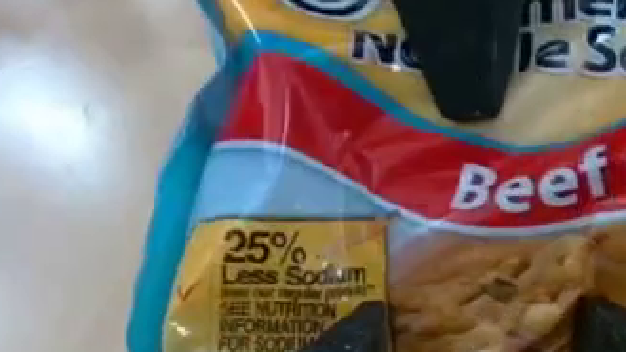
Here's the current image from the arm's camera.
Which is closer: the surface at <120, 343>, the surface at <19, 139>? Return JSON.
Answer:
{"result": "surface at <120, 343>"}
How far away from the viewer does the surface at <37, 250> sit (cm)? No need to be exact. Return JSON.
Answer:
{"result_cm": 18}
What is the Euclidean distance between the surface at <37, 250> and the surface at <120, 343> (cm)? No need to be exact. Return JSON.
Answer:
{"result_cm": 4}
